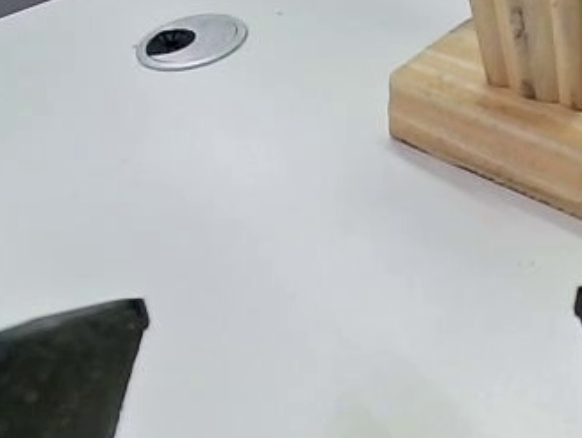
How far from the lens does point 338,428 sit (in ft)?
0.495

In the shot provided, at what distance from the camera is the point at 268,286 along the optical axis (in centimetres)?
19.5

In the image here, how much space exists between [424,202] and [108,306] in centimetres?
15.3

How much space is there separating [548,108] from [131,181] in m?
0.178

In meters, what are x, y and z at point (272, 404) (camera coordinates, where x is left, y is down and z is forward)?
(0.006, 0.057, 0.159)

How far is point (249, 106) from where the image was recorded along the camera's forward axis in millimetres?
288

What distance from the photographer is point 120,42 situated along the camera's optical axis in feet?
1.160

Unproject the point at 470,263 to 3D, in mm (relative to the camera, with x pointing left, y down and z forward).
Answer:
(-64, 16, 189)

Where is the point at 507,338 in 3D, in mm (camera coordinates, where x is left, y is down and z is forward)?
(-69, 38, 164)

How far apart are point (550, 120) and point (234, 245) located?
12.4 centimetres

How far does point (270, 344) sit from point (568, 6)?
0.142 m

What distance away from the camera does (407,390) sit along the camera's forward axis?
0.514ft

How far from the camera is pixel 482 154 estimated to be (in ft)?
0.690

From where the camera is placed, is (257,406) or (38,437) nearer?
(38,437)

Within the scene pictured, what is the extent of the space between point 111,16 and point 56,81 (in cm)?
7.0

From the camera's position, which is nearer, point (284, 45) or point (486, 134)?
point (486, 134)

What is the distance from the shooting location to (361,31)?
0.331 m

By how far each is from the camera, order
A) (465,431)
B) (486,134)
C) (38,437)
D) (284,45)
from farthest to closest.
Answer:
1. (284,45)
2. (486,134)
3. (465,431)
4. (38,437)

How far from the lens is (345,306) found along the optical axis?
7.23 inches

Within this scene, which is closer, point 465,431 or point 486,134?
point 465,431

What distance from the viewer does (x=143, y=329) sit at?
0.096 meters

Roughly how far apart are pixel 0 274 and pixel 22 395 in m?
0.180

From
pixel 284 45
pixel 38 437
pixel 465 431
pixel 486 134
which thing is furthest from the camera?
pixel 284 45
